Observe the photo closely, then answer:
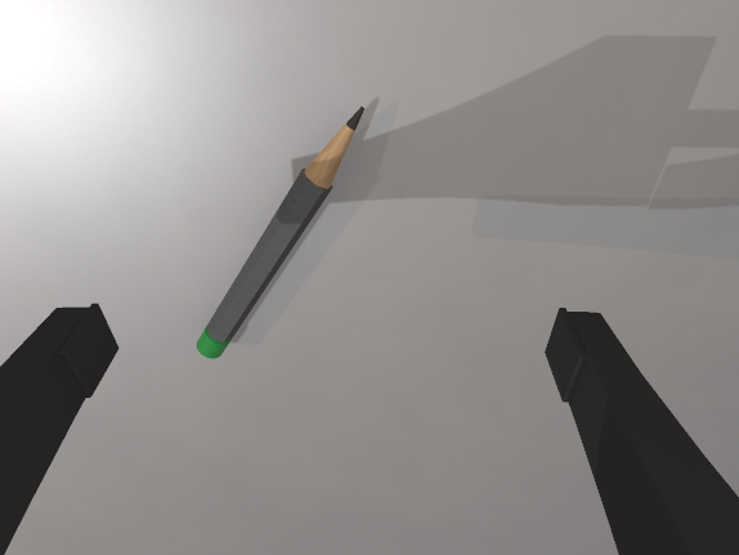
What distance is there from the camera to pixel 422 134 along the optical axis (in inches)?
5.39

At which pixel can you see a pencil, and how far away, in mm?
[277, 241], 148 mm

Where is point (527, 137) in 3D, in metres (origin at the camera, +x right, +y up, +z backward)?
(0.045, 0.040, -0.137)

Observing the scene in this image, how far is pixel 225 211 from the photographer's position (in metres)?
0.15

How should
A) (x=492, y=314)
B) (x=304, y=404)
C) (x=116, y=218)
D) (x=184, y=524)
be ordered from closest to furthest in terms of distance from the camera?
(x=116, y=218) → (x=492, y=314) → (x=304, y=404) → (x=184, y=524)

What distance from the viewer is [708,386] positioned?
19.7 centimetres

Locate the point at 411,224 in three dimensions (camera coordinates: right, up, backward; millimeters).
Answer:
(13, 17, -155)

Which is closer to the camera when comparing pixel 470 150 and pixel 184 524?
pixel 470 150

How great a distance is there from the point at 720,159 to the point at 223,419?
208mm

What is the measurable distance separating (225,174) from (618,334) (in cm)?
15.1

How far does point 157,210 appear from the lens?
15.4 cm

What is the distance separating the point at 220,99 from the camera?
0.13 metres

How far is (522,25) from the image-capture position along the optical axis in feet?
0.39

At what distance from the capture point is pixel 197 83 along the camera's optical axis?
0.13m

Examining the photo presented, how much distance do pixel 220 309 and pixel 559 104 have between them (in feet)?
0.41

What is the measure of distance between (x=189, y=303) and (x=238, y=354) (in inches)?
1.16

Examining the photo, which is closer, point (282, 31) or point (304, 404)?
point (282, 31)

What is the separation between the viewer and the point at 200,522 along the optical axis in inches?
10.74
